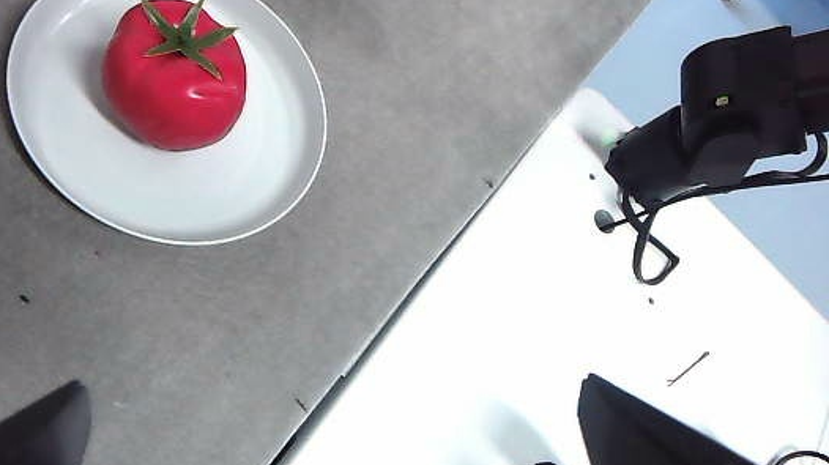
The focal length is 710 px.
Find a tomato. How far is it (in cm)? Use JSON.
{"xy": [175, 74], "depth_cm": 37.8}
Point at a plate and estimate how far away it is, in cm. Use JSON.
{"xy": [218, 193], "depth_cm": 42.9}
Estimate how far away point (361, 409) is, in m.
0.424
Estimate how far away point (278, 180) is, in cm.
44.8
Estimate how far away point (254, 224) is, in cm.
42.5
